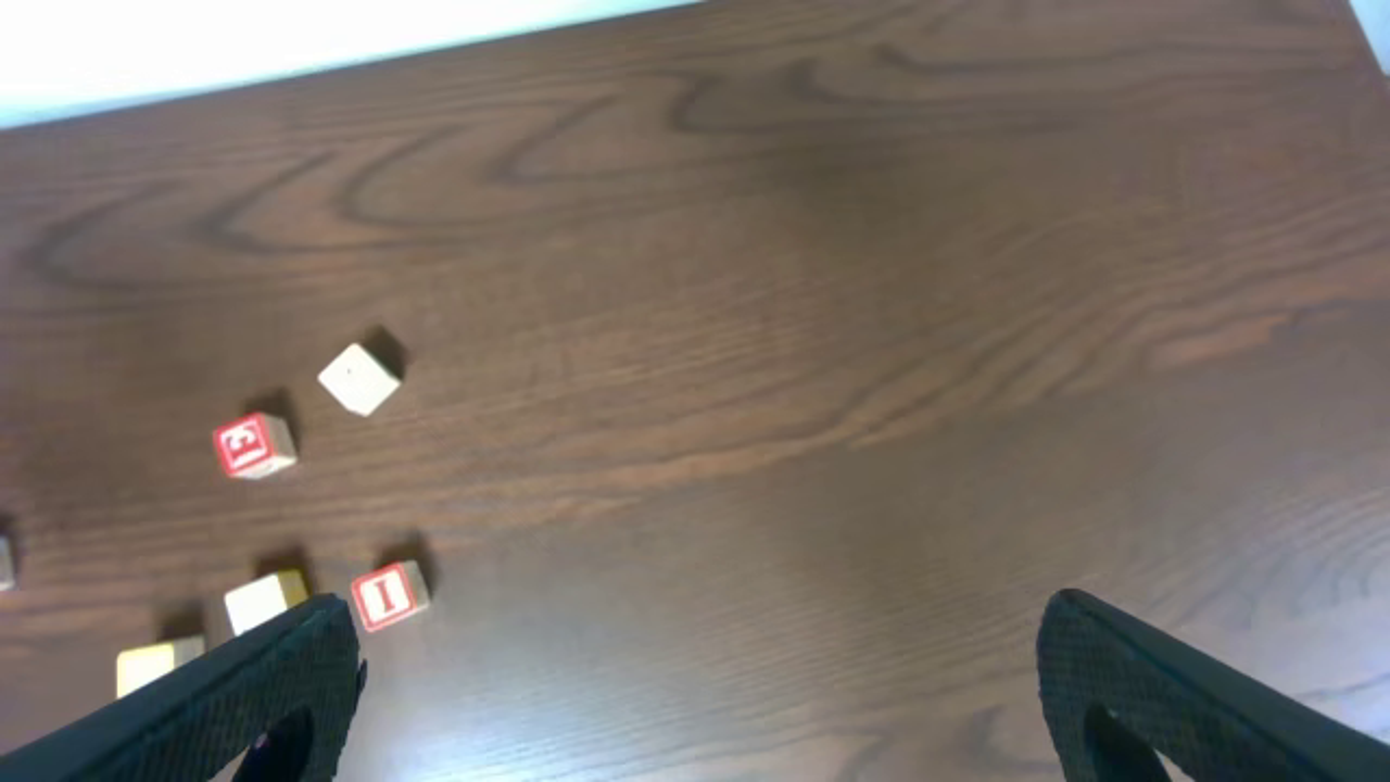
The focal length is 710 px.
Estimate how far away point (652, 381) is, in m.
0.47
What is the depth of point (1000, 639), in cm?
45.2
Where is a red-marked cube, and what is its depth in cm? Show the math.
Position in the image: (253, 442)
Edge pixels: (243, 417), (266, 474)
Size in pixels = sqrt((266 - 243)^2 + (474 - 417)^2) = 61 px
True size ≈ 3.7 cm
Distance = focal length * true size / size in pixels = 710 * 3.7 / 61 = 43.1 cm
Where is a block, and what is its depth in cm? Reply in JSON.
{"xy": [244, 598], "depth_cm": 40.5}
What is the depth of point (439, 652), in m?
0.43
